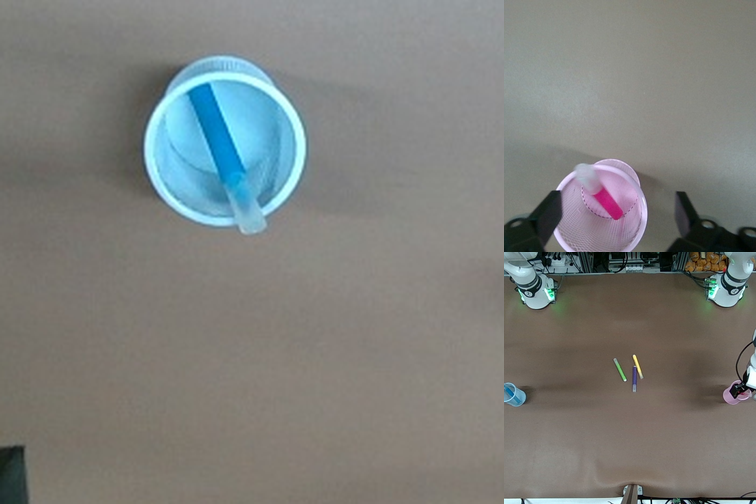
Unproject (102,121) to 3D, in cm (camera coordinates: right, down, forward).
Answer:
(-9.8, -8.7, 55.8)

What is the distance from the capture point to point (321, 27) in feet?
1.77

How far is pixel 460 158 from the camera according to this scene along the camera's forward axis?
57.2 cm

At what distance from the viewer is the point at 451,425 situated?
0.64m

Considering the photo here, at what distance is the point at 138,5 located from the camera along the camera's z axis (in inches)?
20.98

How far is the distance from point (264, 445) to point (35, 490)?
169 millimetres

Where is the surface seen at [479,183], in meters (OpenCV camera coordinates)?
(0.161, -0.048, 0.579)

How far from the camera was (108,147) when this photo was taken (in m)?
0.56

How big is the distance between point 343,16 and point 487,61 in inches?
4.13

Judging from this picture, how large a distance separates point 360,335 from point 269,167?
15.5 cm

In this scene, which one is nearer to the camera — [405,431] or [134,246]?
[134,246]

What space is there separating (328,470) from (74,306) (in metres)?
0.23

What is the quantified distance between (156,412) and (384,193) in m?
0.23

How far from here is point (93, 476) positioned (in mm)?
645

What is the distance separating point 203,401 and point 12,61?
10.80 inches

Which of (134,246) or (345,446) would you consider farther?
(345,446)

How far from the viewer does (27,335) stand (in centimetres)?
60.6

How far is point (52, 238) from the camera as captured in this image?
0.58 meters

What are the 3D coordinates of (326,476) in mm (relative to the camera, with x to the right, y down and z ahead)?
(58, 169, 652)

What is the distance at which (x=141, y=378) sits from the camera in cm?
62.0
